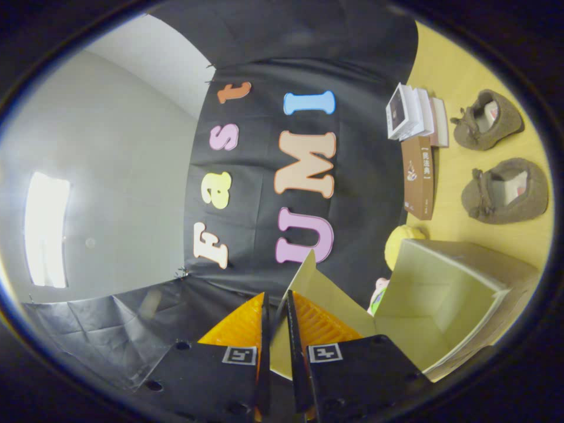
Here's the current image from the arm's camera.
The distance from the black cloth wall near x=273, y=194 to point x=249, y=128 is 48.4 cm.
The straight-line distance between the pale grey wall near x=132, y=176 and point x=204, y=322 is 127.2 cm.
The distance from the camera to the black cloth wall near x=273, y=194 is 100.9 cm.
